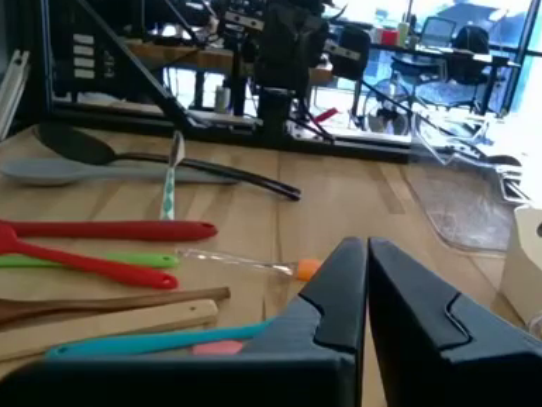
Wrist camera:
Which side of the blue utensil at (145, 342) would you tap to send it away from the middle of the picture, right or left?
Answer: right
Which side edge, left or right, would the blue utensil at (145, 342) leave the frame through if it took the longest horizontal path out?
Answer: right
